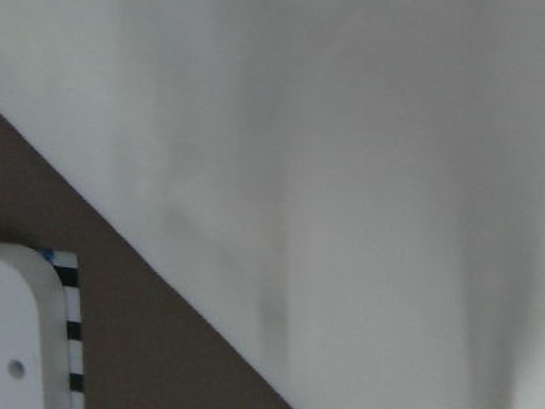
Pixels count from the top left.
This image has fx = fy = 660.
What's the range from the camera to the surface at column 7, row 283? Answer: 25.3 cm.
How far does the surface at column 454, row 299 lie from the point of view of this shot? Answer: 20.3 cm.
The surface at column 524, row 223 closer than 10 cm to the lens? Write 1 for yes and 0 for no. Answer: 0
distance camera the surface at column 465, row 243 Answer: 19.9 cm.
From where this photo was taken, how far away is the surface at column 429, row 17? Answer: 19.0 cm.
